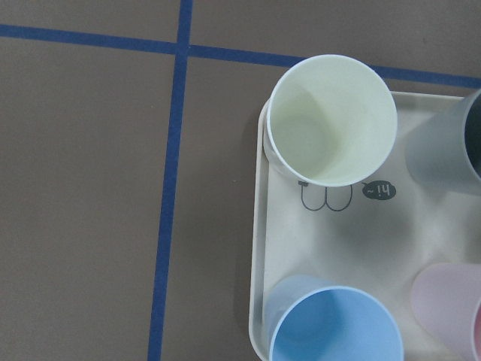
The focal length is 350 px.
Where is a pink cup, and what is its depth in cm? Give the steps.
Location: (446, 289)
Edges: (446, 263), (446, 345)
Apparent span = 345 - 263 = 82 px
True span ≈ 6.1 cm
Distance = focal length × true span / apparent span = 350 × 6.1 / 82 = 26.0 cm
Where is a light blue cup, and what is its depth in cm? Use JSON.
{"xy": [319, 320], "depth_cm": 27.1}
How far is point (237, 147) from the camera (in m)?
0.281
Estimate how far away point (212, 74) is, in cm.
28.3
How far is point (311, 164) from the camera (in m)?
0.280
